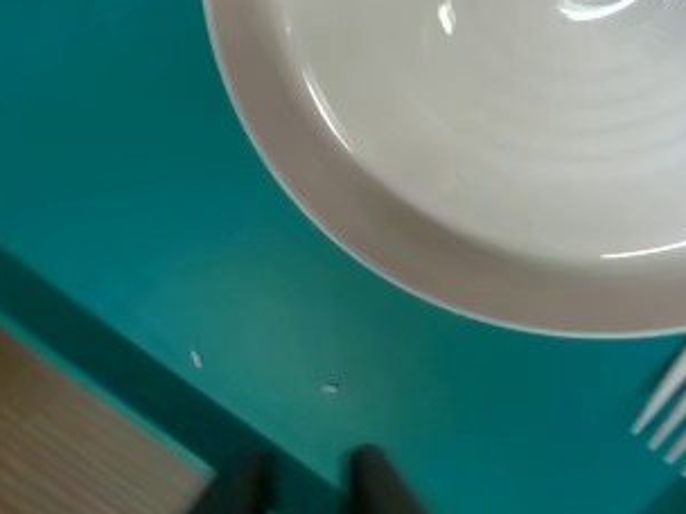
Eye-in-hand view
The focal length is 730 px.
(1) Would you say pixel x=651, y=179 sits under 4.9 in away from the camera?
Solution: no
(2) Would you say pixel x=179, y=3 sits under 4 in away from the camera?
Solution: no
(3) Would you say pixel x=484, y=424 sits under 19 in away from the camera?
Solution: yes
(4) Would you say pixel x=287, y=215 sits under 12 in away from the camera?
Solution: yes
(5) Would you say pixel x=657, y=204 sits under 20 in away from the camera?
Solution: yes
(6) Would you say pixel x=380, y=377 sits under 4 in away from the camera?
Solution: no
